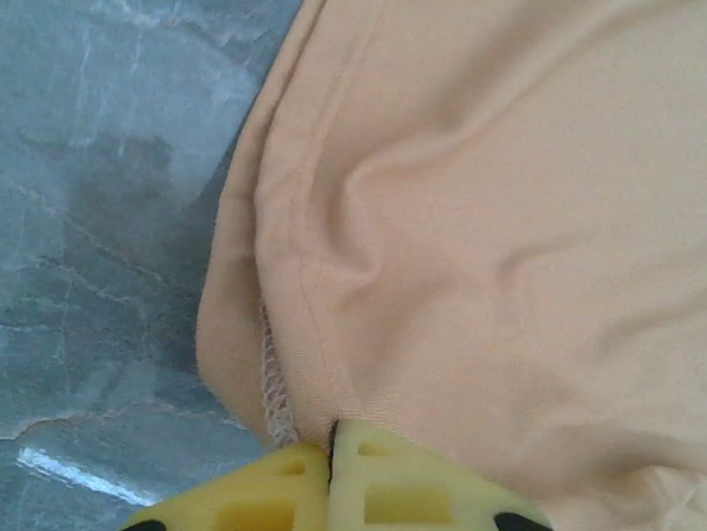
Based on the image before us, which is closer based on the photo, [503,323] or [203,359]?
[203,359]

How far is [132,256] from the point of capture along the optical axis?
15.3 cm

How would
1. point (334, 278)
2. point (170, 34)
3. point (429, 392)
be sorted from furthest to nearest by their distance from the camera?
point (429, 392), point (334, 278), point (170, 34)

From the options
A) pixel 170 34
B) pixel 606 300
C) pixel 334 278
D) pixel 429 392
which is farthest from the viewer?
pixel 606 300

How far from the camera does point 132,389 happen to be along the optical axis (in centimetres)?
15.8

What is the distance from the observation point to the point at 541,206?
0.199 meters

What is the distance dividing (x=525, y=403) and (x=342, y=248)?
0.098 metres

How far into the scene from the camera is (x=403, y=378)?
0.185 m

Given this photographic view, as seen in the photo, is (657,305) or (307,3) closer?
(307,3)

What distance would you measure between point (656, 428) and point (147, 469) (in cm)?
20.6

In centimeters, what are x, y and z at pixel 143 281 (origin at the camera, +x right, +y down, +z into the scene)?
(-6.1, 0.5, 15.5)

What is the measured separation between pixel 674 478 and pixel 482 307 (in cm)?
13.1

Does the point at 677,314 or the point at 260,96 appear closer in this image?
the point at 260,96

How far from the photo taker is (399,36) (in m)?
0.171

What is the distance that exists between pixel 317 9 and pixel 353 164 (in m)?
0.048

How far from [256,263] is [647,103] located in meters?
0.165

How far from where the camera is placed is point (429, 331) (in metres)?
0.185

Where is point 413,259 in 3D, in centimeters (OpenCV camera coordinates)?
(1.9, -0.2, 18.0)

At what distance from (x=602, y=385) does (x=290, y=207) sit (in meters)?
0.149

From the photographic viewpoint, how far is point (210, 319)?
0.161 m

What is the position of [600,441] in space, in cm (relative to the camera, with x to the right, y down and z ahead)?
(10.1, 7.2, 22.9)

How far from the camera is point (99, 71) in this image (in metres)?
0.142

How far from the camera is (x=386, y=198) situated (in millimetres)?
173
